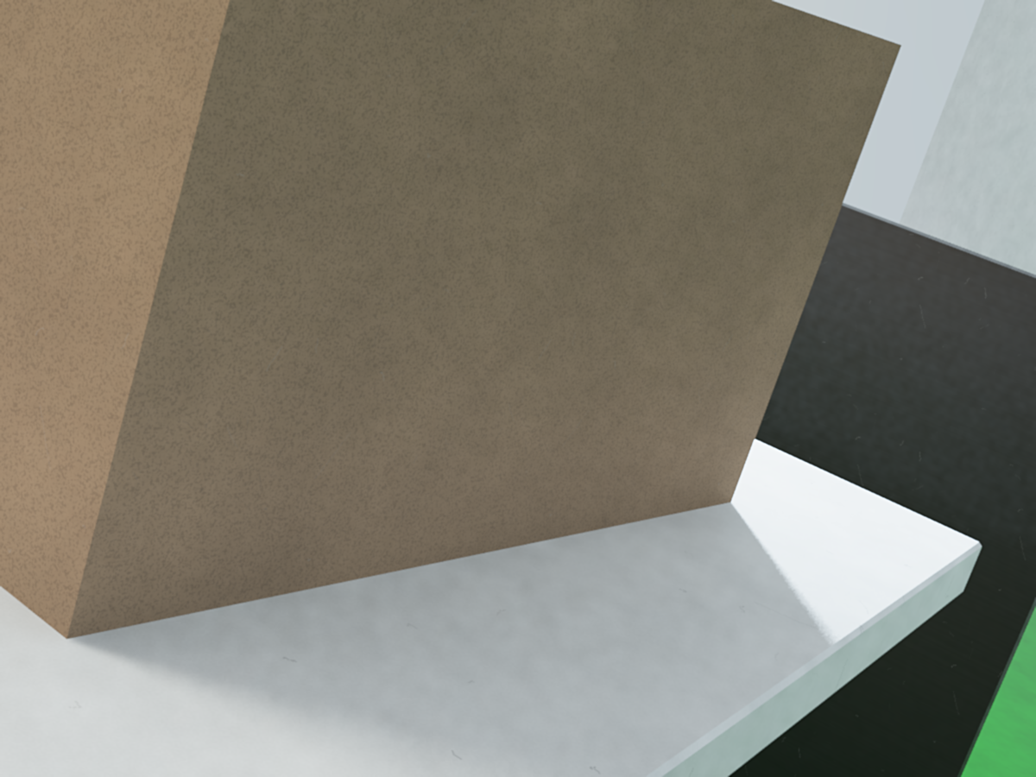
[request] Estimate how far from the lens the spot at pixel x=734, y=352 is. Reply in plain English.
[reply] Around 67.6 cm.
[request] Please estimate how far the spot at pixel x=797, y=351 lies from the spot at pixel x=96, y=759. Reply in plain English.
[reply] About 76.4 cm apart.
[request] Tell me if the spot at pixel x=96, y=759 is beyond 17 cm from the camera.
[reply] Yes
[request] the spot at pixel x=451, y=15 vs the spot at pixel x=531, y=369, which is further away
Reply in plain English.
[reply] Probably the spot at pixel x=531, y=369.
